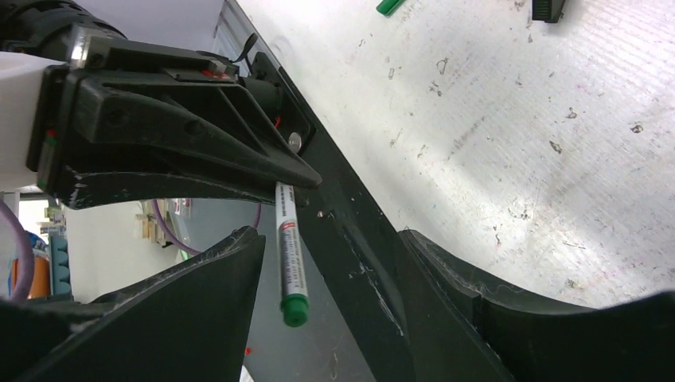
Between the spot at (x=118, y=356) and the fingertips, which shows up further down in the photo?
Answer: the spot at (x=118, y=356)
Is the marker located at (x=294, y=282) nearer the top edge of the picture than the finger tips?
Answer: no
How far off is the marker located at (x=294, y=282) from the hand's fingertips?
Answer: 2.7 centimetres
